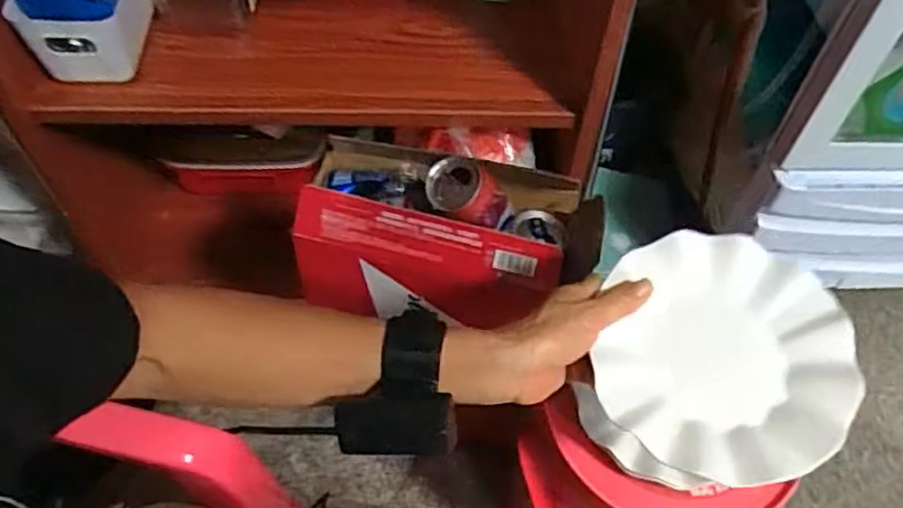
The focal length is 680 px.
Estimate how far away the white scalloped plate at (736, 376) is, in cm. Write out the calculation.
Endpoints: (573, 388), (865, 388)
Actual size ≈ 20.5 cm
Apparent size = 865 - 573 = 292 px
Depth = focal length × actual size / apparent size = 680 × 20.5 / 292 = 47.7 cm
